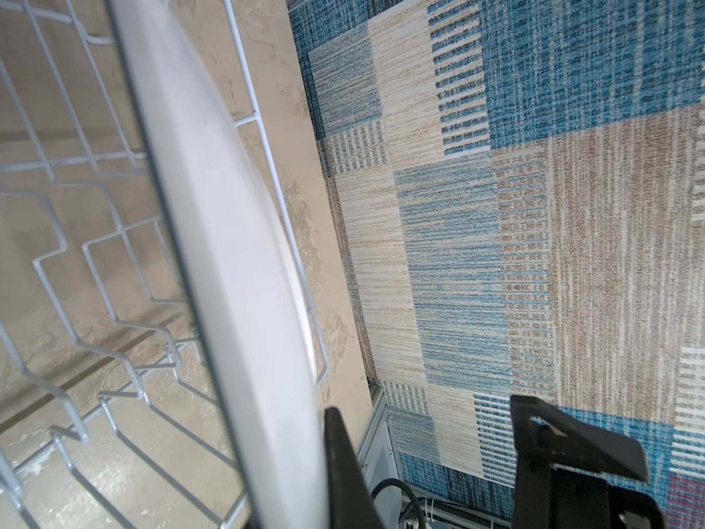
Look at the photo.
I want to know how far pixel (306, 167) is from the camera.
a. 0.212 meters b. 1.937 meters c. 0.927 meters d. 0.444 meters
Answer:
d
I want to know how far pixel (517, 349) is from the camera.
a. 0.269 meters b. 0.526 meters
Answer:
b
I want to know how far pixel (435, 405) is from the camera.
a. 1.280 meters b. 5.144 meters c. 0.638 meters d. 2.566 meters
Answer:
c
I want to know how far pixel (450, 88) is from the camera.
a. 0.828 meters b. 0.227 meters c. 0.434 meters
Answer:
c
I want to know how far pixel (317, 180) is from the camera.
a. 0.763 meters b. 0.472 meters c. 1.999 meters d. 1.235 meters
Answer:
b
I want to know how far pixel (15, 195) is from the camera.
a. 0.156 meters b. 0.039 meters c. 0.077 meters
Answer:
a
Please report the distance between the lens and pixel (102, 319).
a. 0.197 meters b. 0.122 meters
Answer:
a
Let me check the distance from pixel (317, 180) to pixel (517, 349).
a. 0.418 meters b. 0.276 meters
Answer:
a
